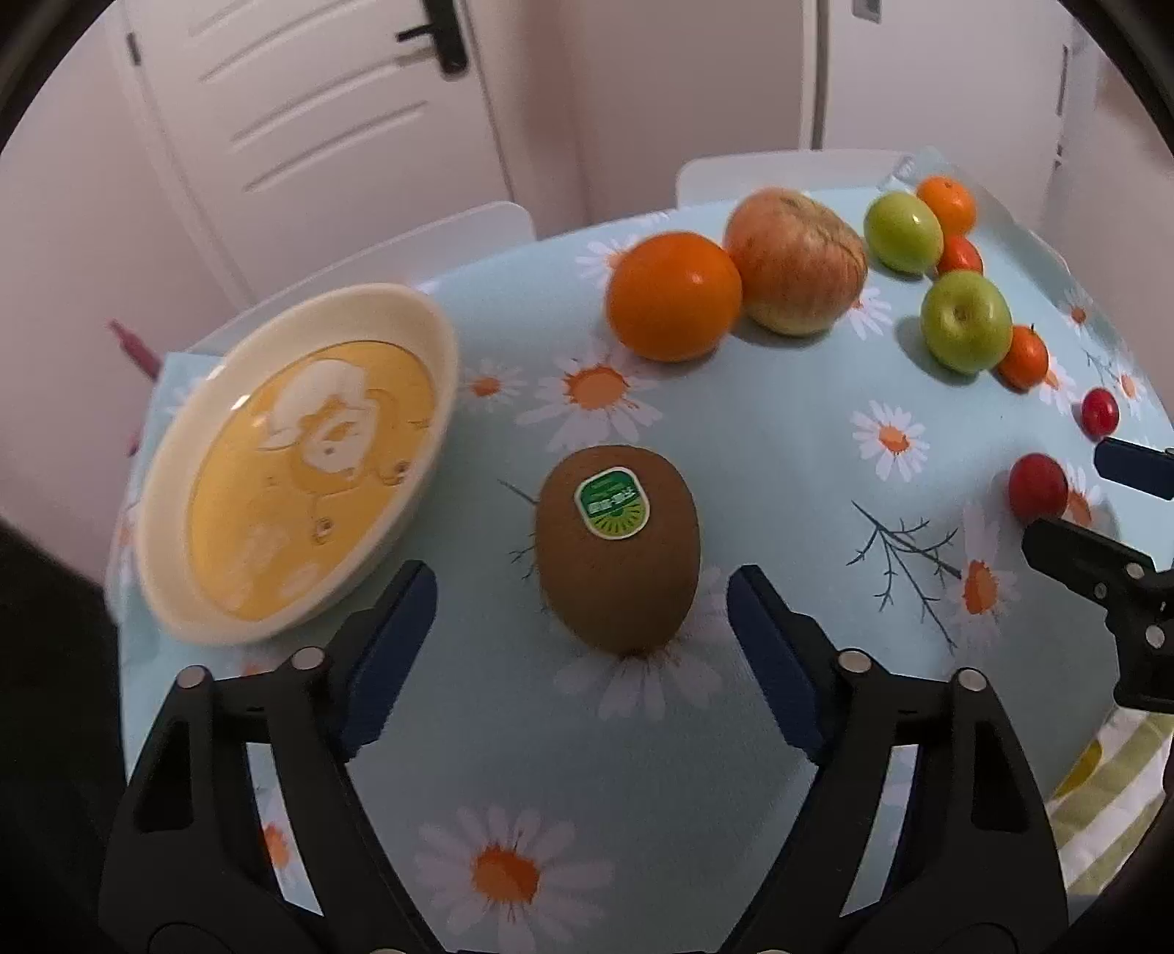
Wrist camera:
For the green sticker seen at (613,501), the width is 18mm.
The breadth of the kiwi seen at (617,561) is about 45mm.
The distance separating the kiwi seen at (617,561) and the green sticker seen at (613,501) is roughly 16mm.
